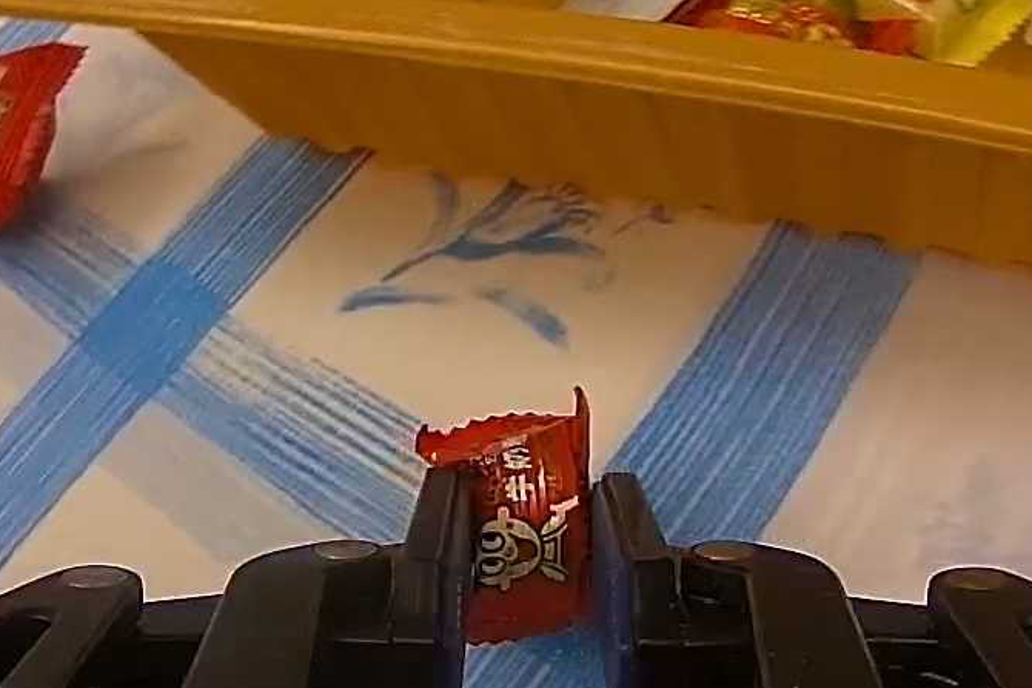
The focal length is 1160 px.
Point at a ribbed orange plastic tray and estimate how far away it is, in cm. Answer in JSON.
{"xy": [917, 170], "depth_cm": 17.4}
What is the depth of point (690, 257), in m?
0.220
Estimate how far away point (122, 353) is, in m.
0.233
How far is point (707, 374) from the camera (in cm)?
20.3
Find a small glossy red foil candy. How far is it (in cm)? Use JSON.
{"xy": [524, 524], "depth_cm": 13.6}
